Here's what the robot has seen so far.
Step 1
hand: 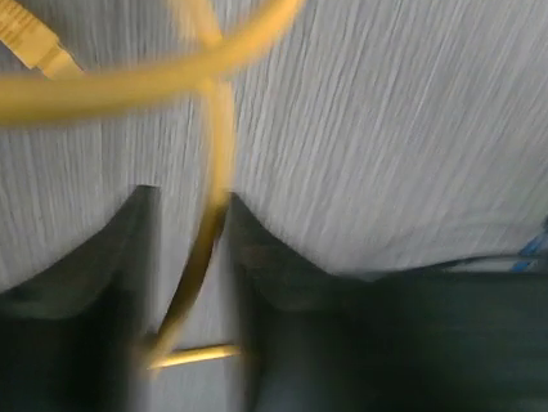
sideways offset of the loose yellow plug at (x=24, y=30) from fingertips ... Left by 5.0 centimeters.
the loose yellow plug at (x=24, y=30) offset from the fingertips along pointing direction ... 4.3 centimeters.
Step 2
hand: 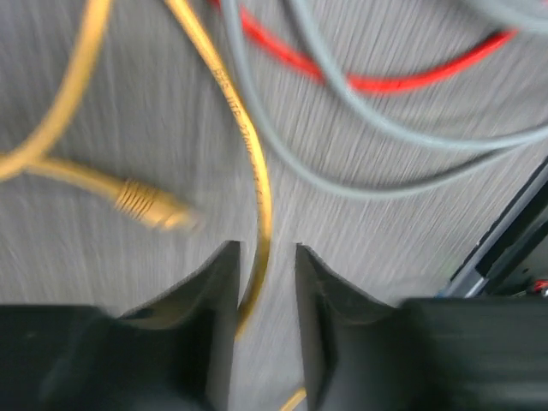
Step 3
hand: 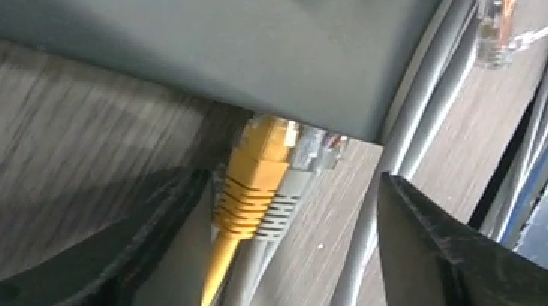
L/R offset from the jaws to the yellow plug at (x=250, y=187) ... Left by 0.9 centimeters.
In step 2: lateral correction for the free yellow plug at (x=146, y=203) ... Left.
